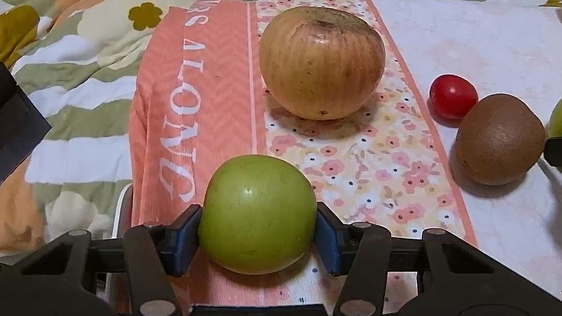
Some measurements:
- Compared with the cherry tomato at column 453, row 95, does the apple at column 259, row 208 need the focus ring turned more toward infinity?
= no
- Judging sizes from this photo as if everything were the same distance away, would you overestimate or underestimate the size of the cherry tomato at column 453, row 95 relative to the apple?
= underestimate
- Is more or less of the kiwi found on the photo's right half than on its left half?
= more
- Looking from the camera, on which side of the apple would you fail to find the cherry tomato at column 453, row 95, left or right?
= left
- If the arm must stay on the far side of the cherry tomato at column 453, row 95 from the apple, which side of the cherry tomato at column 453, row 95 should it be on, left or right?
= right
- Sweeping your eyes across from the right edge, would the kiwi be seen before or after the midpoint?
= before
